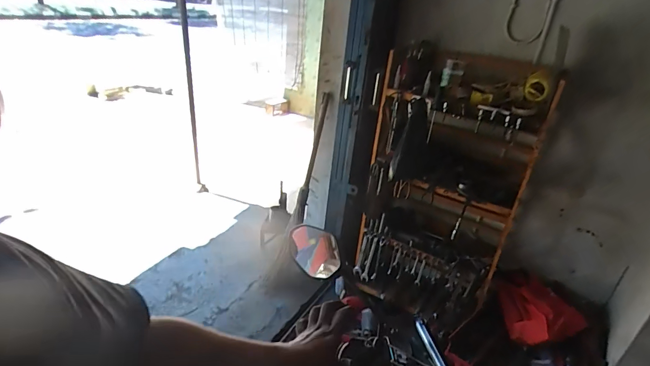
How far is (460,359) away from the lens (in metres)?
1.530

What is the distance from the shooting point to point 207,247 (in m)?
2.108

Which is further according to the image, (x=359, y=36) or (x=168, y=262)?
(x=168, y=262)

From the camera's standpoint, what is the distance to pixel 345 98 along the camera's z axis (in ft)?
5.579

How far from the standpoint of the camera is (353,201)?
1760 mm

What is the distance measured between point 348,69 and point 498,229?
1049 millimetres

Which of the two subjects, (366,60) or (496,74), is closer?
(496,74)

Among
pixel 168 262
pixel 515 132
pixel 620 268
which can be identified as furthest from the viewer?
pixel 168 262

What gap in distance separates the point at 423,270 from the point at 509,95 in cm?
85.7

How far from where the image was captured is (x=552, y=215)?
5.288 ft

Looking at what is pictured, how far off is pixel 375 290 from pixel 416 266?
24.4cm

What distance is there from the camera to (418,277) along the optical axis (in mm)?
1708

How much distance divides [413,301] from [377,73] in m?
1.070

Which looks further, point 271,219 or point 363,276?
point 271,219

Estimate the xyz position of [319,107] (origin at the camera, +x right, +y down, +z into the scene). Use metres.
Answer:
(-0.026, -0.385, 1.840)

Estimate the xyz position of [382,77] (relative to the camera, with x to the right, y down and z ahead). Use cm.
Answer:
(24.8, -45.9, 155.4)

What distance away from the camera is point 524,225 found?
1685 millimetres

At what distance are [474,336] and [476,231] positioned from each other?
1.721ft

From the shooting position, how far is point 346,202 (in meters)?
1.777

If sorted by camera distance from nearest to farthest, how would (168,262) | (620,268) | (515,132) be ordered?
(515,132) < (620,268) < (168,262)

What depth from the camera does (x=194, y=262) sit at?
6.605 ft

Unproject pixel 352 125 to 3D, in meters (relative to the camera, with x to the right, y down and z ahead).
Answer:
(0.128, -0.268, 1.684)

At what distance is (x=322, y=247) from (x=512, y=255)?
1.076 m
